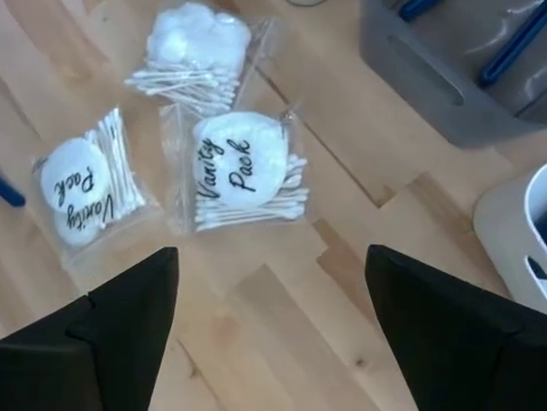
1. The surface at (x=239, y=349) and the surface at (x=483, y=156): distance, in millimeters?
The distance is about 220 mm.
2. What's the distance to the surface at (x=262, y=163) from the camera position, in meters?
Close to 0.254 m.
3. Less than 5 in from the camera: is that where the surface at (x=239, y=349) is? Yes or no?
no
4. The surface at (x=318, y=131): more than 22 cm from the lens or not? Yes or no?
yes
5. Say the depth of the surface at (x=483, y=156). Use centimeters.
The surface at (x=483, y=156) sits about 26.8 cm away.
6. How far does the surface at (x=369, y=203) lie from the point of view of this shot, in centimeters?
I'd estimate 27.3 cm.
